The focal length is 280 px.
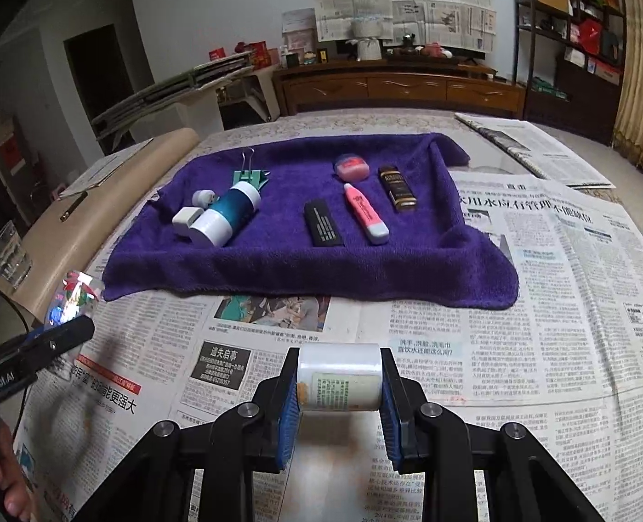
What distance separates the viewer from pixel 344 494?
0.111m

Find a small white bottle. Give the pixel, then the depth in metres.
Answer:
(339,378), 0.094 metres

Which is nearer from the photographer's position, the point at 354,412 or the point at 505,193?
the point at 354,412

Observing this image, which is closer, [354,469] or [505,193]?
[354,469]

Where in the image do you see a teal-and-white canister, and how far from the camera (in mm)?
(226, 213), 248 mm

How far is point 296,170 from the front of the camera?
0.344m

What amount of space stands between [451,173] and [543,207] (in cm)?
11.9

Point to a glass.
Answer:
[8,256]

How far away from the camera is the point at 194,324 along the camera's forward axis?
20.5cm

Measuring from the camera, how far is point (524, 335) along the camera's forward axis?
0.503ft

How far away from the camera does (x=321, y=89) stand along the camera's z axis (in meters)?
1.799

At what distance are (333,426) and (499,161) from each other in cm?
38.0

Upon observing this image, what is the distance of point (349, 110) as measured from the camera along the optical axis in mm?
1855

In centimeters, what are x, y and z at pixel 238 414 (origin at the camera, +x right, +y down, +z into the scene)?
(-2.5, 4.4, 7.0)

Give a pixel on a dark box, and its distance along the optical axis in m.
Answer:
[397,188], 0.266 m

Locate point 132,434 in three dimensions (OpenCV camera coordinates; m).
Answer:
(-0.142, 0.122, 0.144)

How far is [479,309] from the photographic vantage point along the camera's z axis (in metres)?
0.175

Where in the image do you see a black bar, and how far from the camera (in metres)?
(323,224), 0.239 metres

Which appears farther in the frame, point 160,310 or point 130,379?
point 160,310

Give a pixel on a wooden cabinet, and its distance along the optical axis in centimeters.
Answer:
(403, 89), 167.2 centimeters

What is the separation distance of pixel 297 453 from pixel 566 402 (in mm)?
172

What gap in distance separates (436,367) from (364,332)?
5.3 centimetres

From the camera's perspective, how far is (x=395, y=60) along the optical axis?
5.055 ft
